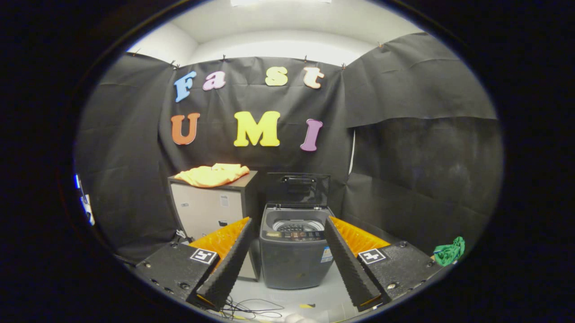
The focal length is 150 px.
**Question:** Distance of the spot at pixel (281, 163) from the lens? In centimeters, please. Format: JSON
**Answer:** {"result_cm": 114}

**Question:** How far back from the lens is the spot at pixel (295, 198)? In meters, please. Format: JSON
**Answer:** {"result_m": 0.78}

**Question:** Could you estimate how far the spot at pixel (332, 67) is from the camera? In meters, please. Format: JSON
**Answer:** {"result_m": 1.01}

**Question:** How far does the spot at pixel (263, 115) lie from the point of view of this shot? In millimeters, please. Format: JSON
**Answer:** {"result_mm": 1026}

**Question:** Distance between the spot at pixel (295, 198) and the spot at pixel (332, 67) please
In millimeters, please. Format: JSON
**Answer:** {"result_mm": 1314}

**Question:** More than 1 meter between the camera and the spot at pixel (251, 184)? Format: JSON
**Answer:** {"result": false}

